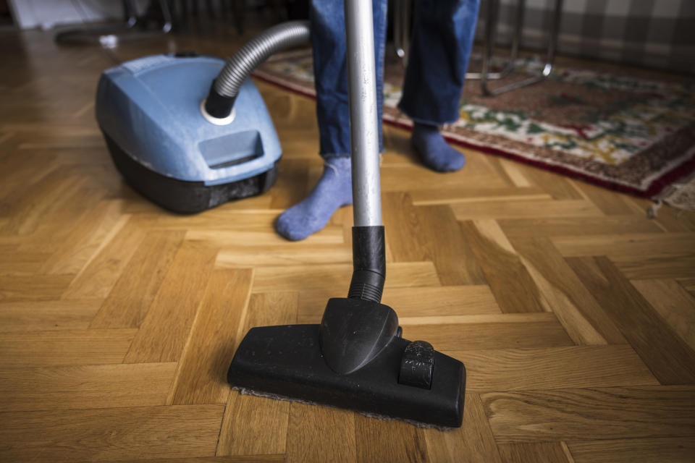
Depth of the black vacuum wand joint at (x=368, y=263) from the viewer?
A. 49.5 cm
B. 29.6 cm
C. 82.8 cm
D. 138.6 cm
C
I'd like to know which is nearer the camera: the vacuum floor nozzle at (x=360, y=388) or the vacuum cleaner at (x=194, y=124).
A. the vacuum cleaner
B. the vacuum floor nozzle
B
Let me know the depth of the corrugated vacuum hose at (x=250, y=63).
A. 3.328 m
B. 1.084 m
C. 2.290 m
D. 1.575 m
B
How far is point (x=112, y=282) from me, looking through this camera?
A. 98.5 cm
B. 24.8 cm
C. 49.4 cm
A
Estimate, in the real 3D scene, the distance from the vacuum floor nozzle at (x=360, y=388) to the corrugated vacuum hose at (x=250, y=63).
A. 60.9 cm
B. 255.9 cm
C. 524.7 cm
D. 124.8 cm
A
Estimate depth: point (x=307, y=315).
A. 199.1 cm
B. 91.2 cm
B
